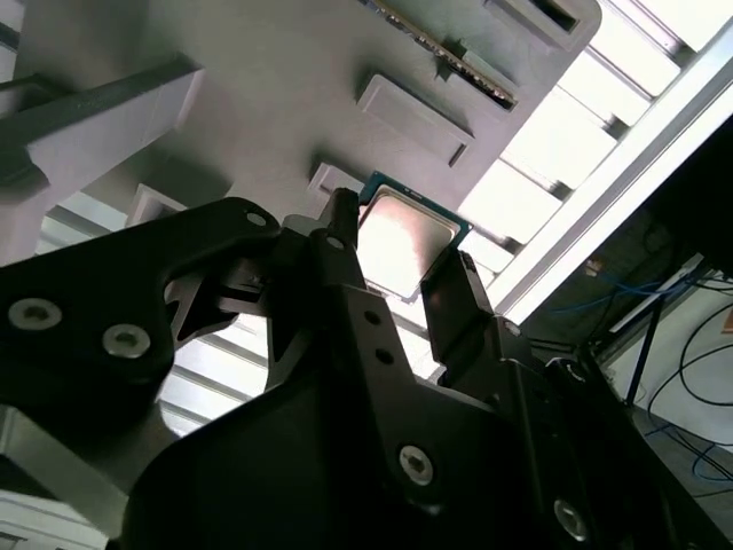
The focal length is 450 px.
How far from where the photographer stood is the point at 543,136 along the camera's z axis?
229 millimetres

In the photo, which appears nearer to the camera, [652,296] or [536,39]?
[536,39]

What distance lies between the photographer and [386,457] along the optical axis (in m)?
0.061

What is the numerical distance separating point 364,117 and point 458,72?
1.96 inches

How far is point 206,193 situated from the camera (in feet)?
0.732

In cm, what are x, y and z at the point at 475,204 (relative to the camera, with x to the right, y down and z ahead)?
(6.0, -3.7, 24.8)

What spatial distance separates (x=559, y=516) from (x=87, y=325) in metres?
0.074

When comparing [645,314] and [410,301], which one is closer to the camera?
[410,301]

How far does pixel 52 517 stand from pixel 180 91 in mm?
426

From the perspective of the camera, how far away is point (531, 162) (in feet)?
0.775

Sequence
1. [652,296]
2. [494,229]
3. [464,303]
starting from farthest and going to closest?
[652,296] > [494,229] > [464,303]

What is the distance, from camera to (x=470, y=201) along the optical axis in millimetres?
247

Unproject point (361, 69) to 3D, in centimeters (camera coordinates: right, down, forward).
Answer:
(-0.2, -9.3, 20.7)

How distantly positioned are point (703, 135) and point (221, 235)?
247 millimetres

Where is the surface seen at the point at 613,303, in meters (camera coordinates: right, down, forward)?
(0.708, 0.087, 1.286)

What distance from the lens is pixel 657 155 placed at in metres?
0.233

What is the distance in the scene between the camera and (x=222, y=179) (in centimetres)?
23.5

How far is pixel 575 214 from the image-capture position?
0.825ft

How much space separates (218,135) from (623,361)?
4.333ft

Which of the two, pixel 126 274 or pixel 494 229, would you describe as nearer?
pixel 126 274

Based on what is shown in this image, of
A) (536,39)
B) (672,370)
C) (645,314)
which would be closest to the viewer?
(536,39)

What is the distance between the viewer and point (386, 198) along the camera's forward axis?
0.140m
